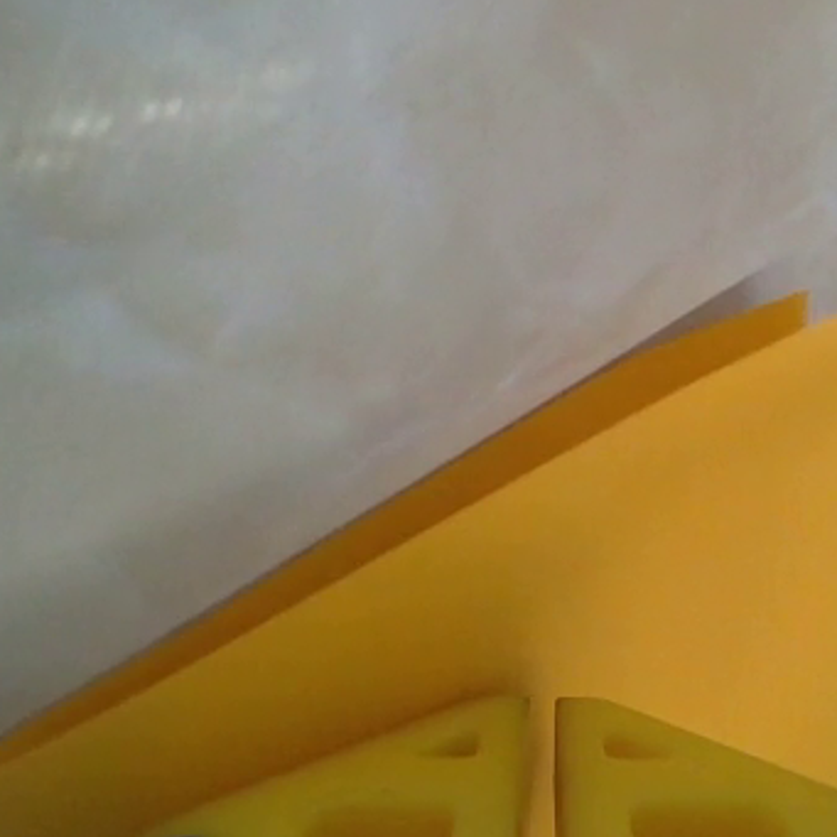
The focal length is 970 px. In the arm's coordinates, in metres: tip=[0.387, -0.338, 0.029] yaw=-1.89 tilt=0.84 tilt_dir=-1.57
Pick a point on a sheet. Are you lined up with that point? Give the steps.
Sheet: pixel (676, 531)
Spot straight below the gripper: (472, 704)
Error right in the picture ~ 0.026 m
Error up in the picture ~ 0.014 m
Picture right, in the arm's axes = (cos(yaw), sin(yaw)) = (cos(-1.89), sin(-1.89)) = (-0.314, -0.949)
Picture up, in the arm's axes = (-sin(yaw), cos(yaw)) = (0.949, -0.314)
Move = error right * picture right + error up * picture up = 0.026 * (-0.314, -0.949) + 0.014 * (0.949, -0.314) = (0.005, -0.029) m
Target = tip + move = (0.387, -0.338) + (0.005, -0.029) = (0.392, -0.367) m
Length of the move = sqrt(0.005**2 + (-0.029)**2) = 0.029 m
Lined up (within 0.02 m)? 0.029 >= 0.02, so no
